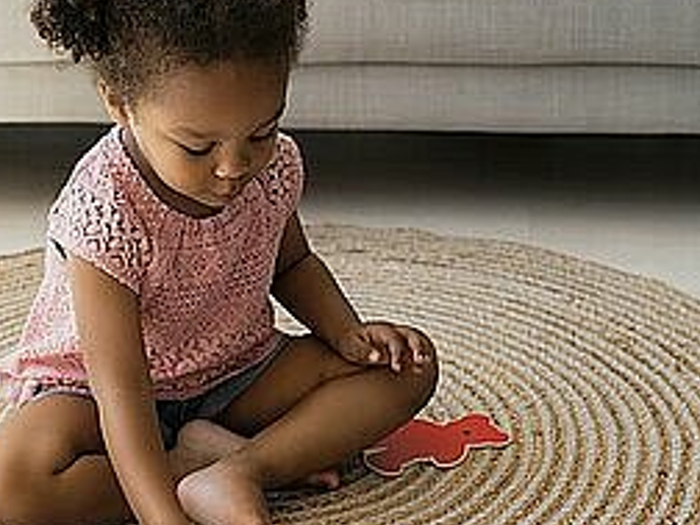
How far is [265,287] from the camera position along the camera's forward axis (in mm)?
1932

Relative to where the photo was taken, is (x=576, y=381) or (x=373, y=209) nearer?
(x=576, y=381)

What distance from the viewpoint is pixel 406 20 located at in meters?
2.59

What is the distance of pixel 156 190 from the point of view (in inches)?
70.8

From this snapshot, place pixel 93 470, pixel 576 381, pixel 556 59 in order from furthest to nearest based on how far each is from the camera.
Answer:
pixel 556 59 → pixel 576 381 → pixel 93 470

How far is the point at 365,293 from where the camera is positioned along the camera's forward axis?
8.08ft

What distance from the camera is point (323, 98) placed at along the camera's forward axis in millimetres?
2670

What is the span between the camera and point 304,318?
2003 millimetres

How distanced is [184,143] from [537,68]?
1050mm

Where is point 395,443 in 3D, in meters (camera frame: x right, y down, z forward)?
(0.05, 0.18, 2.04)

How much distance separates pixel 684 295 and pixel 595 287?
0.11 m

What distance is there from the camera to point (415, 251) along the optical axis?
103 inches

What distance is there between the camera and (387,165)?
9.81 feet

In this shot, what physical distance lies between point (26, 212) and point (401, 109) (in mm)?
548

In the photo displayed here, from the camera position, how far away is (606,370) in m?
2.24

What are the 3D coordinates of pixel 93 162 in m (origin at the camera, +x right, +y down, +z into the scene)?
(-0.23, -0.09, 1.81)

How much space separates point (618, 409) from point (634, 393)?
0.15 ft

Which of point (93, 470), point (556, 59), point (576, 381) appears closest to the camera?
point (93, 470)

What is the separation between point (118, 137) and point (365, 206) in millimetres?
1010

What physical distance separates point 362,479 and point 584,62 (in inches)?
33.4

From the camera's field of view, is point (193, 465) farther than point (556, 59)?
No

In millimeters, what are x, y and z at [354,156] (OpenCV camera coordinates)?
(6, -158, 3031)

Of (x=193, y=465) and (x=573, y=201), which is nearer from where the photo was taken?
(x=193, y=465)
